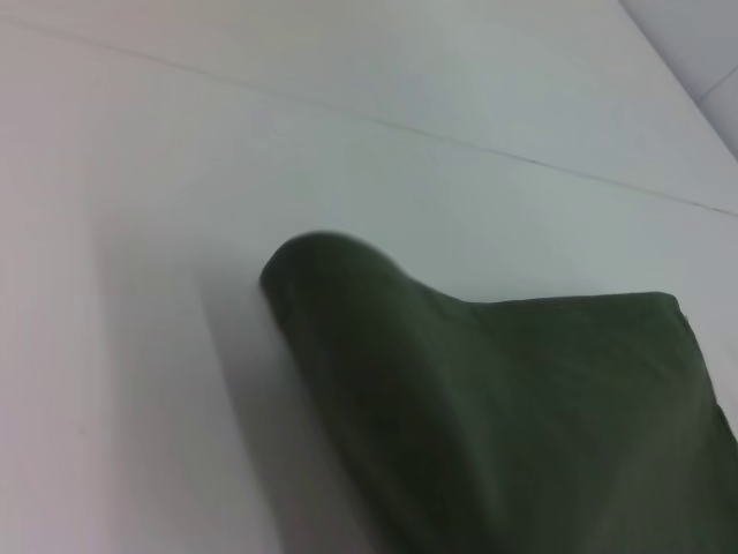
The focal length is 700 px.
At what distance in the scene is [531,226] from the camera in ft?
1.473

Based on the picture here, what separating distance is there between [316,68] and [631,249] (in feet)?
0.863

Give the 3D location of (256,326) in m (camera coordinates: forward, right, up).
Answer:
(0.274, -0.041, -0.018)

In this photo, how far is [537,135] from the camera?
0.542 m

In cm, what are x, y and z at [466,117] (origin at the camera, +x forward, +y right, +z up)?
(49.1, 7.3, 11.4)

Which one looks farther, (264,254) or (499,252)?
(499,252)

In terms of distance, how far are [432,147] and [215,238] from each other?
0.636 feet

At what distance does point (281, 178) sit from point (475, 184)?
15.1cm

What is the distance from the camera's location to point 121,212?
0.271 metres

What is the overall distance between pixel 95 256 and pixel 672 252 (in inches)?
17.83

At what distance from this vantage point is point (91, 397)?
0.220 meters

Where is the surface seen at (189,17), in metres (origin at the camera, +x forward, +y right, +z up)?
(0.374, -0.091, 0.139)

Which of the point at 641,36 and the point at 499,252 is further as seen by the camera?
the point at 641,36

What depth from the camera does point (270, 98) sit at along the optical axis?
1.219ft

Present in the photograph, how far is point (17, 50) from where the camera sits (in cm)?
29.2

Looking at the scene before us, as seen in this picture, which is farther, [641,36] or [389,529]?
[641,36]

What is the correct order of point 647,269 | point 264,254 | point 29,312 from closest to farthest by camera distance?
point 29,312
point 264,254
point 647,269

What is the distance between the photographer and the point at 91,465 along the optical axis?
20.8 centimetres

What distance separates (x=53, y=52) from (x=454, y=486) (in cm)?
24.2

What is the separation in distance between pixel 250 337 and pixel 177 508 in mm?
73

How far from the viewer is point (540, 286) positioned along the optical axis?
1.346 feet

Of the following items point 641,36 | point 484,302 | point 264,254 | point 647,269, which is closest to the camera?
point 264,254

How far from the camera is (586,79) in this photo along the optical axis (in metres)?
0.696
